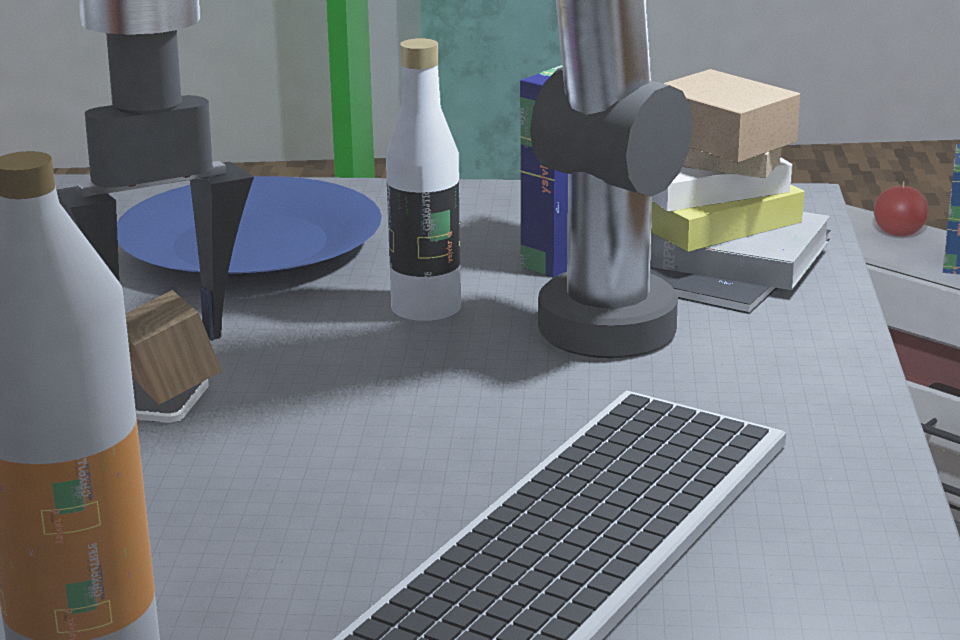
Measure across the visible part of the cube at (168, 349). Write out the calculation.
Physical span ~ 6.0 cm
Edges: (144, 304), (188, 388)
Span in the image = sqrt((188 - 144)**2 + (388 - 304)**2) = 95 px
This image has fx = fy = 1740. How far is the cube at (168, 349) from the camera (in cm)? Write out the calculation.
Depth = focal length * physical span / span in the image = 1740 * 6.0 / 95 = 109.9 cm
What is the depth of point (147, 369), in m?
1.047
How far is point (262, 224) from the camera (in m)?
1.660
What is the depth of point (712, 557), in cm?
112.5
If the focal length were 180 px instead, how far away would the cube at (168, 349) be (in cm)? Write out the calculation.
Depth = focal length * physical span / span in the image = 180 * 6.0 / 95 = 11.4 cm
